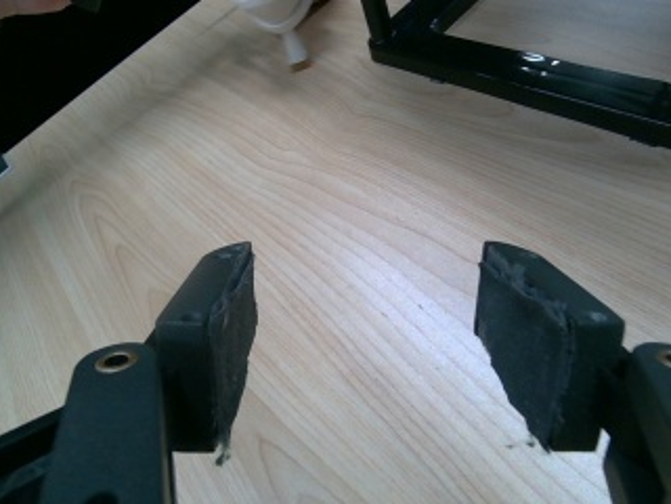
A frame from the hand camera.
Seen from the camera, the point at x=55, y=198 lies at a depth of 0.385 metres.
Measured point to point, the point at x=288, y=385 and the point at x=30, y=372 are 0.179 metres apart.
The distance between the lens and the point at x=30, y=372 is 0.279 metres.
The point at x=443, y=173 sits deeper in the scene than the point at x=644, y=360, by 0.191 metres.
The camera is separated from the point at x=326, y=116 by 0.321 metres.
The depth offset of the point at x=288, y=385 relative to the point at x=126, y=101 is -0.224 metres.
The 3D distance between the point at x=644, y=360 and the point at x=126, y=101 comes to 0.477 metres.
